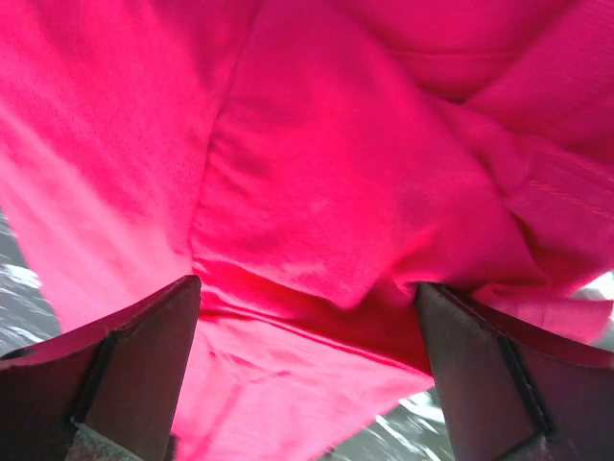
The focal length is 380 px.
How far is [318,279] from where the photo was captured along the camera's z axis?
13.8cm

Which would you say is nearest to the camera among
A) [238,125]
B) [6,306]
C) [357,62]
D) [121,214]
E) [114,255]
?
[357,62]

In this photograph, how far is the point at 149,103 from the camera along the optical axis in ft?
0.41

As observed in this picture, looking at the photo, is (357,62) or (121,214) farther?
(121,214)

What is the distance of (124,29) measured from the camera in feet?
0.36

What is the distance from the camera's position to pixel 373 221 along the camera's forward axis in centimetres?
12.4

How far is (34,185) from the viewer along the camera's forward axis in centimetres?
16.4

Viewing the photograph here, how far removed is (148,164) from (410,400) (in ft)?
0.64

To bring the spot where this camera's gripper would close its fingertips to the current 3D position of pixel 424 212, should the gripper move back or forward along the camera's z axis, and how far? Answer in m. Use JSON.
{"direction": "back", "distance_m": 0.032}

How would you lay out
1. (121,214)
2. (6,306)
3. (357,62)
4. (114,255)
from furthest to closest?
(6,306)
(114,255)
(121,214)
(357,62)

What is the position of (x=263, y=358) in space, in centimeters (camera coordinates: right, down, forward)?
(-2.4, 6.3, 19.0)

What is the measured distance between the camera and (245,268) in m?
0.15

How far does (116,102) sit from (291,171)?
0.07 meters

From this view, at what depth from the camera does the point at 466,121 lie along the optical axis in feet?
0.33

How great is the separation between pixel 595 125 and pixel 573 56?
0.76 inches

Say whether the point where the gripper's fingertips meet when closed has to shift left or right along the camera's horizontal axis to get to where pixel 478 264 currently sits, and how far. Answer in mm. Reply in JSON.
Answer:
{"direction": "right", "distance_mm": 55}

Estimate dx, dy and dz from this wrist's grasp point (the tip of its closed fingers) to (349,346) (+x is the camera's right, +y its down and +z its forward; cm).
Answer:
(1.7, 2.5, 0.0)

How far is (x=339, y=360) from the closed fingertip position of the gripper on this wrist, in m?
0.04

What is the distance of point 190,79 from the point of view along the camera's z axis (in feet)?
0.37

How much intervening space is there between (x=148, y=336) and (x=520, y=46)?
119 mm

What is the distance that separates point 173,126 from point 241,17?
44mm

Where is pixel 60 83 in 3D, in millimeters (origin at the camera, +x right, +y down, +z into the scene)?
(-85, -51, 126)

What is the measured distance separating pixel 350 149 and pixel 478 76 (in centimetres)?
3.9

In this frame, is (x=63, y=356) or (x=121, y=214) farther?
(x=121, y=214)

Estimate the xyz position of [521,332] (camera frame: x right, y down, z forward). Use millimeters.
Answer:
(49, 23, 87)

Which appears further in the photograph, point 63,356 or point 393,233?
point 393,233

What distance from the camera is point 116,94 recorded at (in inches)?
4.92
